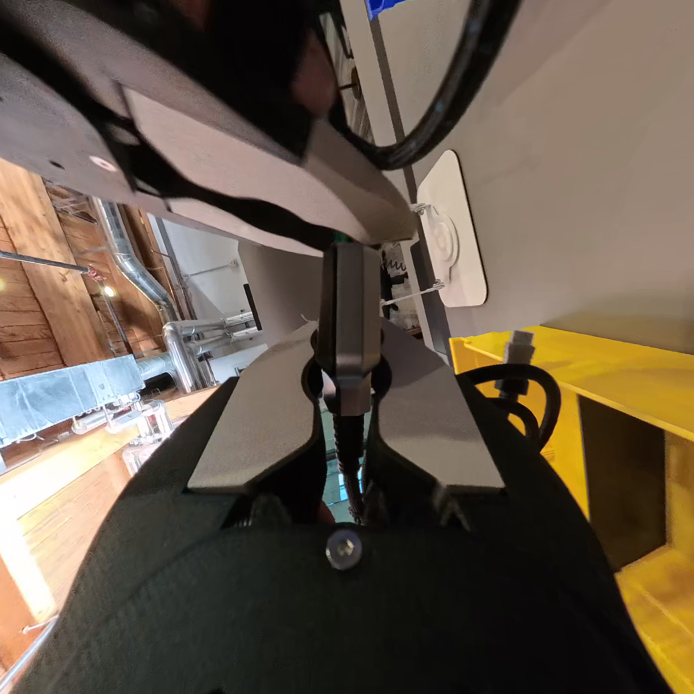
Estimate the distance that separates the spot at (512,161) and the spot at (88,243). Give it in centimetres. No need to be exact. Looks like 475 centimetres.
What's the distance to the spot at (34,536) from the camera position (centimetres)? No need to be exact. 216 centimetres from the camera.
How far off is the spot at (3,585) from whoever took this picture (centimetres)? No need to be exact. That's 177 centimetres.
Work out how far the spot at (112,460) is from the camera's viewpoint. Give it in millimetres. Approximately 2930 millimetres.
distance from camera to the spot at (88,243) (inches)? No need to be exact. I'd estimate 139 inches.
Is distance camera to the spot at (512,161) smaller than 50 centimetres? yes
